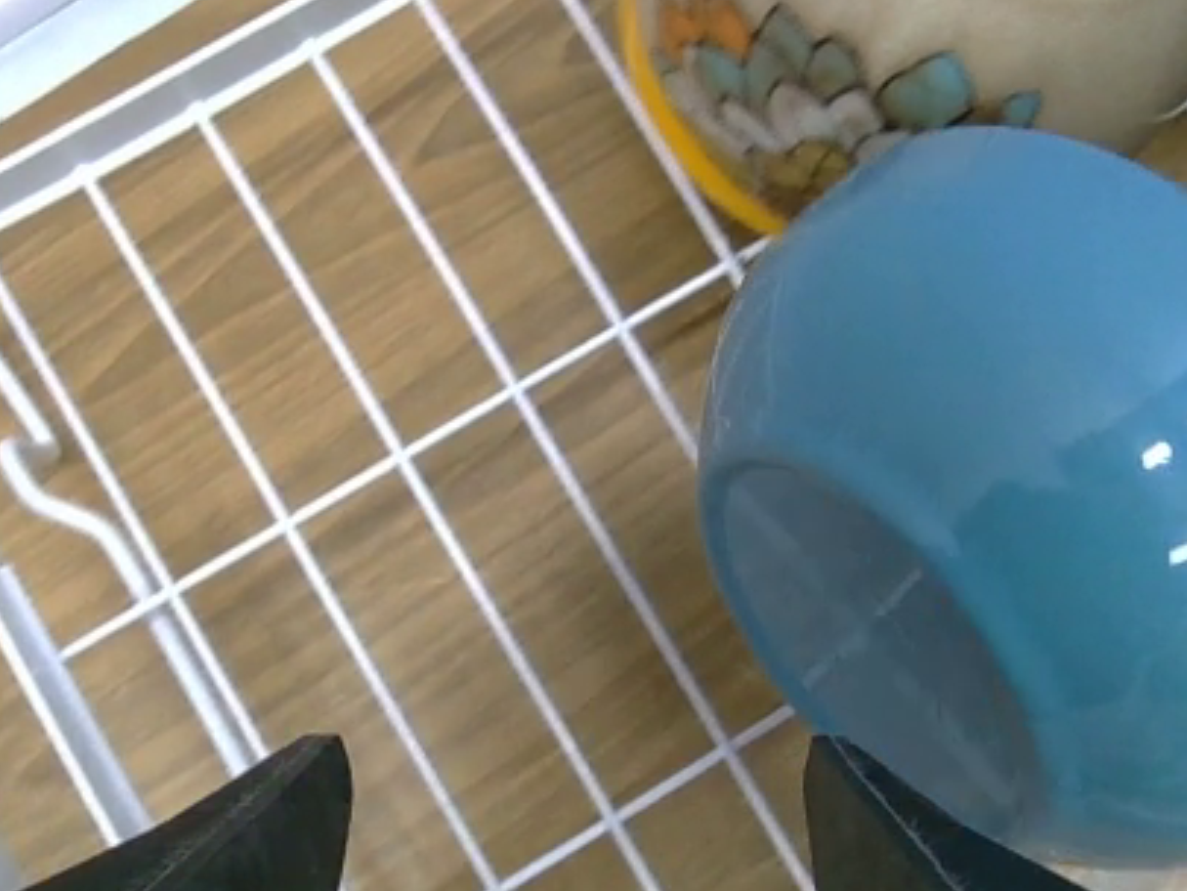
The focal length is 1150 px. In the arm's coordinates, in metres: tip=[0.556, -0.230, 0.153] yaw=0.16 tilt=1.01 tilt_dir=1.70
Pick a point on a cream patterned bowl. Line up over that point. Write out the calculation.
Cream patterned bowl: at (907, 21)
Where the gripper would land: (575, 770)
Gap right in the image ~ 0.050 m
Gap up in the image ~ 0.109 m
Image right, in the arm's axes = (cos(yaw), sin(yaw)) = (cos(0.16), sin(0.16)) = (0.987, 0.159)
Image up, in the arm's axes = (-sin(yaw), cos(yaw)) = (-0.159, 0.987)
Move = gap right * image right + gap up * image up = 0.050 * (0.987, 0.159) + 0.109 * (-0.159, 0.987) = (0.032, 0.116) m
Target = tip + move = (0.556, -0.230) + (0.032, 0.116) = (0.588, -0.114) m
Length of the move = sqrt(0.032**2 + 0.116**2) = 0.120 m
Lined up before moving (within 0.02 m)? 0.120 >= 0.02, so no
